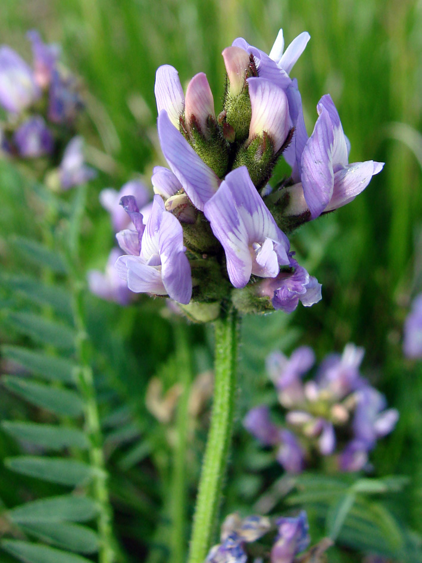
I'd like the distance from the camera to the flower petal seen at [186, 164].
9.5 centimeters from the camera.
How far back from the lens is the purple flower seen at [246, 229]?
9.8 centimeters from the camera.
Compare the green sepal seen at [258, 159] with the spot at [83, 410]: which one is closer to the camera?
It looks like the green sepal seen at [258, 159] is nearer.
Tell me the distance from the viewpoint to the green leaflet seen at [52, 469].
14.0 centimeters.
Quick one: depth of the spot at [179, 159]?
9.5 centimeters or so.
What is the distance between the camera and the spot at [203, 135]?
I'd estimate 10.1 centimeters.
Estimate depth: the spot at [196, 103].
Somewhere near 10.1 centimeters.
